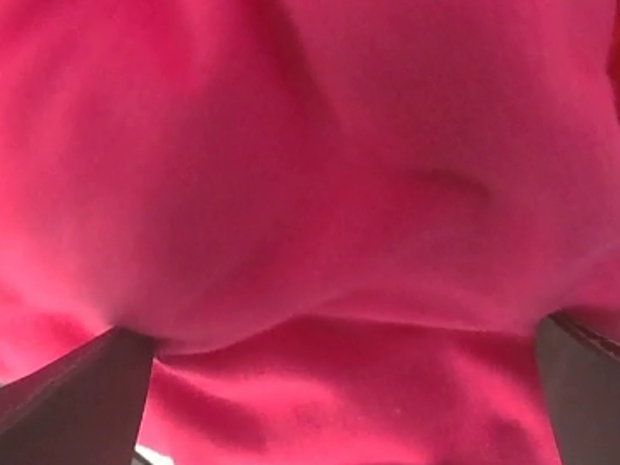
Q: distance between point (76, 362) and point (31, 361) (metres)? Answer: 0.047 metres
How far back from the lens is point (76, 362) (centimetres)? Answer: 11.3 centimetres
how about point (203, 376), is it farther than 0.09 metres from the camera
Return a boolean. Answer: True
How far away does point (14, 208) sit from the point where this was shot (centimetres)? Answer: 12.2 centimetres
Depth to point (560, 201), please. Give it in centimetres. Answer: 11.1 centimetres
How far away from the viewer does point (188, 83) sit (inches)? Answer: 4.3 inches
